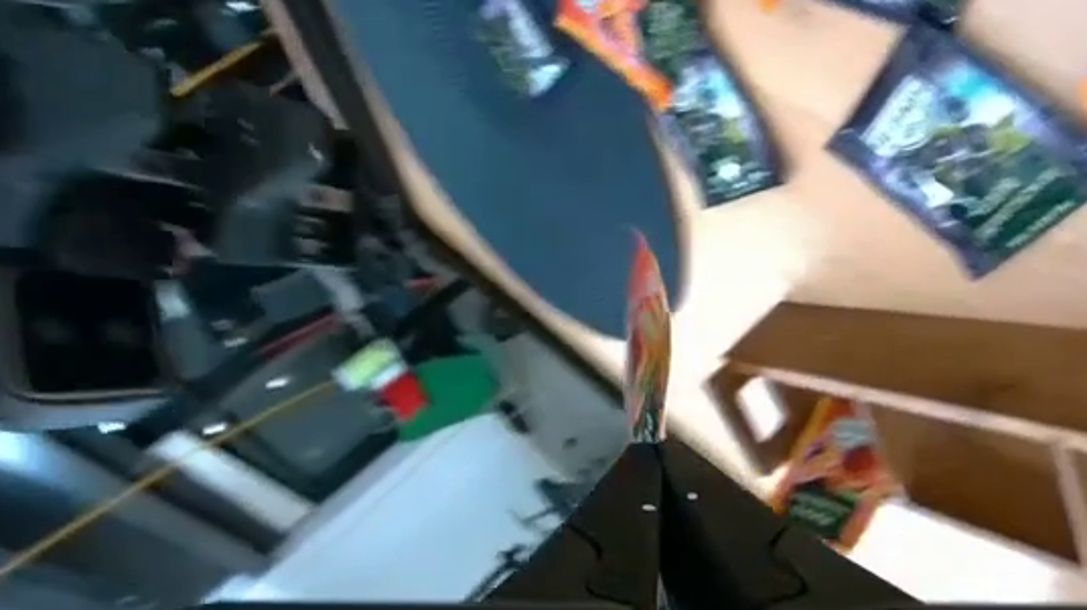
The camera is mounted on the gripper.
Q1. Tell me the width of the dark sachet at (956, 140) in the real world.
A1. Something like 2.9 inches.

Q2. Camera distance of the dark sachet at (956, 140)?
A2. Close to 8.2 inches.

